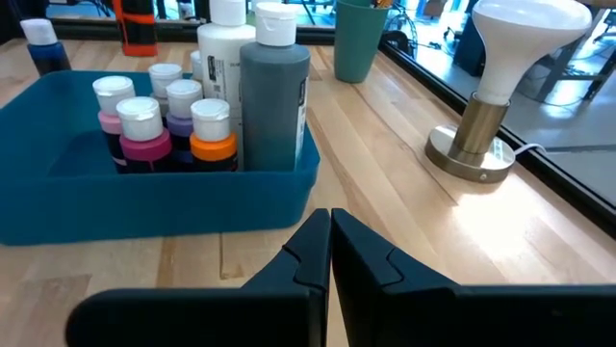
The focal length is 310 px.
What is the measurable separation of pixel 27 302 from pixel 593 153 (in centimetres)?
319.8

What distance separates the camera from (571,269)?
261 mm

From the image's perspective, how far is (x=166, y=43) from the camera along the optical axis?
2.088 ft

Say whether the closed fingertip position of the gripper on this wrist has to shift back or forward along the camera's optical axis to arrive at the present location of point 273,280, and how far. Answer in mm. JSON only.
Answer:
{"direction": "back", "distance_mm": 49}

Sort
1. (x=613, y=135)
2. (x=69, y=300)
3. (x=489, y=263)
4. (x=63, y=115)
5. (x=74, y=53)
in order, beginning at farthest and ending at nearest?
(x=613, y=135)
(x=74, y=53)
(x=63, y=115)
(x=489, y=263)
(x=69, y=300)

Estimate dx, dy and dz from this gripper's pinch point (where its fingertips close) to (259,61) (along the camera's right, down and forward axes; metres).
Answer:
(-0.041, -0.090, 0.094)

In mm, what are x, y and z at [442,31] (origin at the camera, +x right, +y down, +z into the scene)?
(1957, -2015, 4454)

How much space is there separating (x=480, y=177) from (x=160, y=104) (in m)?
0.334

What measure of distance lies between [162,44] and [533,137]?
9.179 ft

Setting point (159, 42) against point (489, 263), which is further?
point (159, 42)

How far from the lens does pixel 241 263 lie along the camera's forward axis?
0.786ft

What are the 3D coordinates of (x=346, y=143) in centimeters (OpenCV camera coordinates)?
(5.0, -3.6, 38.8)

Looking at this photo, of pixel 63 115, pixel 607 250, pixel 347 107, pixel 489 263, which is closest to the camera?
pixel 489 263

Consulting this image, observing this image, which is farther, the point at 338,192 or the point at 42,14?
the point at 42,14

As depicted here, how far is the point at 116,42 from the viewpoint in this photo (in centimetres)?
61.2

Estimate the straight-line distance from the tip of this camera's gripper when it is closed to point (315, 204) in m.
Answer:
0.187

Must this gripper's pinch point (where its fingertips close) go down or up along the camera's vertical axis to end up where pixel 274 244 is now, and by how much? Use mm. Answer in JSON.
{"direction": "down", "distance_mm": 40}

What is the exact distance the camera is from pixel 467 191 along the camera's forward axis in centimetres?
33.3

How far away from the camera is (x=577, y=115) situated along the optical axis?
2.900 meters

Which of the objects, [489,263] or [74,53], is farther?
[74,53]

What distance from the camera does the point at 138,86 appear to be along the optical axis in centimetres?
33.8

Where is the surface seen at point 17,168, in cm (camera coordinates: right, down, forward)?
(-24.5, -0.3, 26.4)

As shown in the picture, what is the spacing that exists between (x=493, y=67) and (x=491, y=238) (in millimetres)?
165

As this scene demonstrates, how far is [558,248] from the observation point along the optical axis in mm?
280

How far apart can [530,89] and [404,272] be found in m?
4.032

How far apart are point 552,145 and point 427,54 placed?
2.021 m

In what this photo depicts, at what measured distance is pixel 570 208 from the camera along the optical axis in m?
0.325
